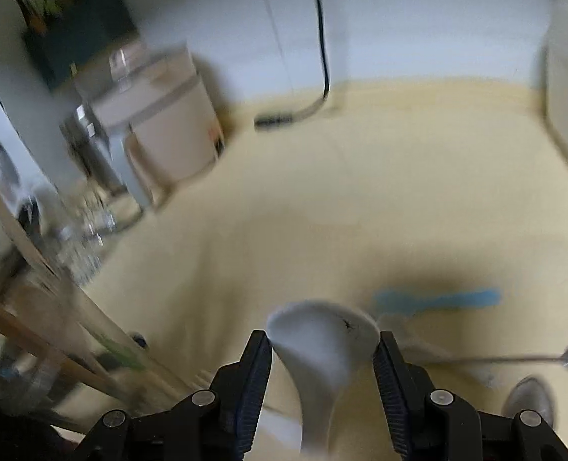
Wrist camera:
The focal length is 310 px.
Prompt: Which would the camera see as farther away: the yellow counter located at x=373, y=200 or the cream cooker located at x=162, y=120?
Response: cream cooker

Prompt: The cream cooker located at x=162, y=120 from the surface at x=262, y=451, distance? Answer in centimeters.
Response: 39.2

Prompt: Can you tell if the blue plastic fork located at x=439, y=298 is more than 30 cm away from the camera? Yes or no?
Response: no

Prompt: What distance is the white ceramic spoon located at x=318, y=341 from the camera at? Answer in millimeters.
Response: 116

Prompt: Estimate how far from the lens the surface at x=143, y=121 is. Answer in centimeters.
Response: 36.7

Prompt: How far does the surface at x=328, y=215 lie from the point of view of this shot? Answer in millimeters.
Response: 299

